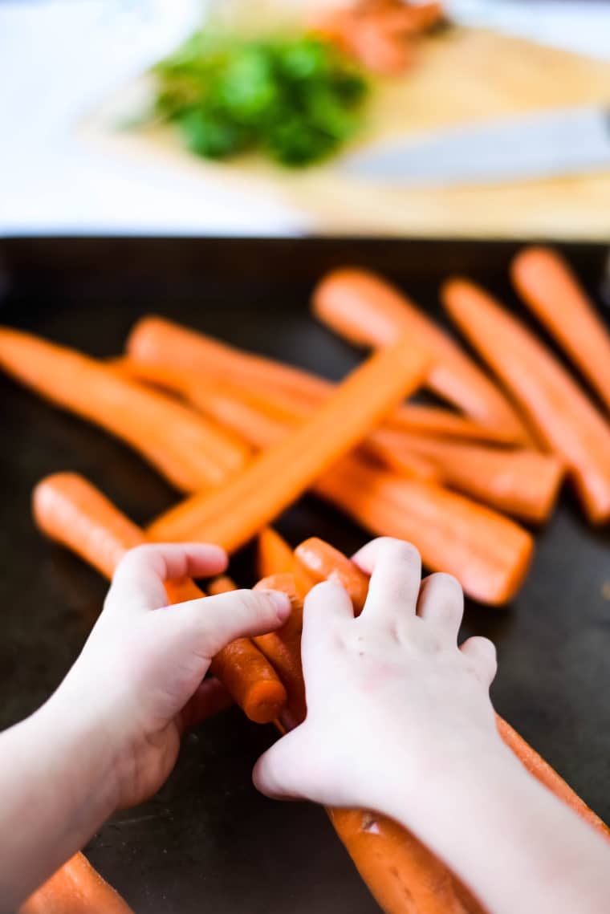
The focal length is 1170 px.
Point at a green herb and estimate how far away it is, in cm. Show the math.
Position in the image: (260, 96)
Endpoints: (157, 89), (360, 105)
Size in pixels = sqrt((360 - 157)^2 + (105 - 89)^2) = 204 px
Physical size: about 11.0 cm
Depth = focal length * physical size / size in pixels = 1170 * 11.0 / 204 = 63.1 cm
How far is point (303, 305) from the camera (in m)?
0.581
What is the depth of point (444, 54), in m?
0.730
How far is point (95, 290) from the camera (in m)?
0.581
